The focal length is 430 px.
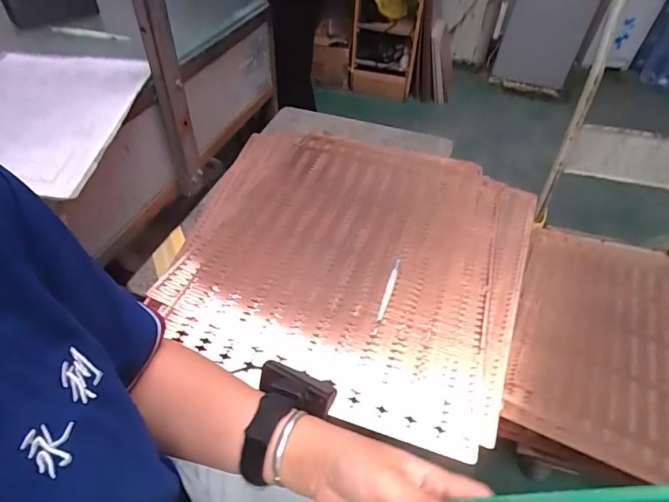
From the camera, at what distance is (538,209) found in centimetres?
112.2

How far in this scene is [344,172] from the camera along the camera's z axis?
2.447 ft

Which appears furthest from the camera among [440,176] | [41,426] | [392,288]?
[440,176]

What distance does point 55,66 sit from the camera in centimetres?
58.5

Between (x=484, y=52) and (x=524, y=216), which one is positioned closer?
(x=524, y=216)

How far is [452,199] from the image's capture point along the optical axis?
0.74 meters

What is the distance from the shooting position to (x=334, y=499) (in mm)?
303

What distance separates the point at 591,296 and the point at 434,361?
608 mm

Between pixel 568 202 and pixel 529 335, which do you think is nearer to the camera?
pixel 529 335

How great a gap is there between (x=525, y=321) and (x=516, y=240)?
265 millimetres

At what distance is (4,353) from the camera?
198 millimetres

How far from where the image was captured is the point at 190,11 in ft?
2.50

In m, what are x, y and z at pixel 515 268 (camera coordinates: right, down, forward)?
(0.272, 0.026, 0.642)

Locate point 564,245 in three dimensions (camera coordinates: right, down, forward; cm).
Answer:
(56.3, -1.4, 104.4)

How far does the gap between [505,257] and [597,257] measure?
52.1 cm

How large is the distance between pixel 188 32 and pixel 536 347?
33.83 inches

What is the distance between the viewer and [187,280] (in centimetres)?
59.5

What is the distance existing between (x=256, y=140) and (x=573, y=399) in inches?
30.20

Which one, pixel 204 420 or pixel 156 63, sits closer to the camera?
pixel 204 420

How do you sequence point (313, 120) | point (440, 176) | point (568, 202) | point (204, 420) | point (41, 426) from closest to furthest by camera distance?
1. point (41, 426)
2. point (204, 420)
3. point (440, 176)
4. point (313, 120)
5. point (568, 202)

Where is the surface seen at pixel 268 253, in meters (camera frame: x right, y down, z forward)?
(-0.099, 0.003, 0.638)

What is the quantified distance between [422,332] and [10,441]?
443 millimetres

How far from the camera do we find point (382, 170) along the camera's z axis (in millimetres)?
794
